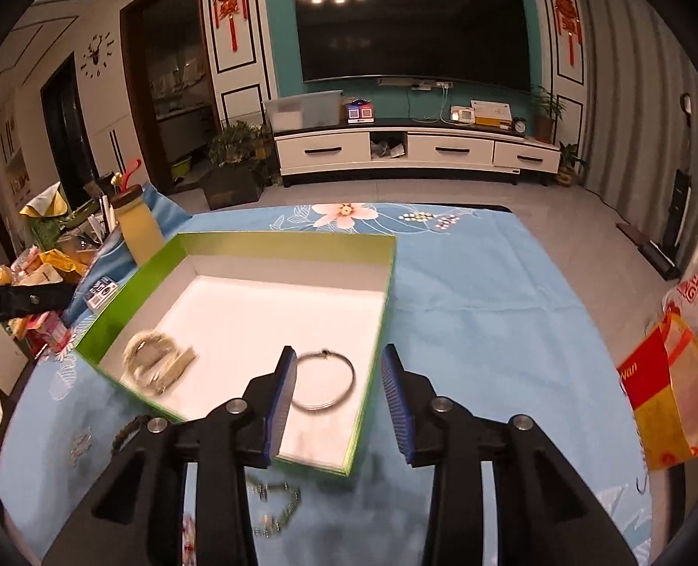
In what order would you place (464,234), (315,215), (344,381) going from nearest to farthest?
(344,381) → (464,234) → (315,215)

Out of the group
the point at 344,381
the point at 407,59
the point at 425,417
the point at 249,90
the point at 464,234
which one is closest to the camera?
the point at 425,417

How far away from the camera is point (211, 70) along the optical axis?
1446mm

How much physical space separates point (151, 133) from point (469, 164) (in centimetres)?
276.3

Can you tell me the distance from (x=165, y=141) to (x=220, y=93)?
1.231 metres

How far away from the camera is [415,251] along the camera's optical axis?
0.362m

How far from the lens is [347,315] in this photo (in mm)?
281

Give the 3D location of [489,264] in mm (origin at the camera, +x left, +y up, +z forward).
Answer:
(-183, 24, 329)

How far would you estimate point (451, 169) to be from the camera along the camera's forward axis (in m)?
1.710

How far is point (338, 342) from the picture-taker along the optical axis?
10.05 inches

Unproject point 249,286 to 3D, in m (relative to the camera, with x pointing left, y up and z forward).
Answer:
(0.122, -0.004, 0.328)

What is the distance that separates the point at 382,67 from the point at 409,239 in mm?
1772

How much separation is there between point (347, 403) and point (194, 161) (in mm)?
3667

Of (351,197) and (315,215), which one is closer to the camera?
(315,215)

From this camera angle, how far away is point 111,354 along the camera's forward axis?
0.696 ft

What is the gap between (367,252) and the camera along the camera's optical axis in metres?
0.271

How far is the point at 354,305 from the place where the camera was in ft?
0.953

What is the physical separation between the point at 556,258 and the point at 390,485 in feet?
4.446

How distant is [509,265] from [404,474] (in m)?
0.285

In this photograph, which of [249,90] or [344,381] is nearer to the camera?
[344,381]

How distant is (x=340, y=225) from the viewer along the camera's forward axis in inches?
17.09

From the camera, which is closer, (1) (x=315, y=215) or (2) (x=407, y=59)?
(1) (x=315, y=215)

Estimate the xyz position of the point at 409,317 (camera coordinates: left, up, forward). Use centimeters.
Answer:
(-6.0, -3.4, 27.4)
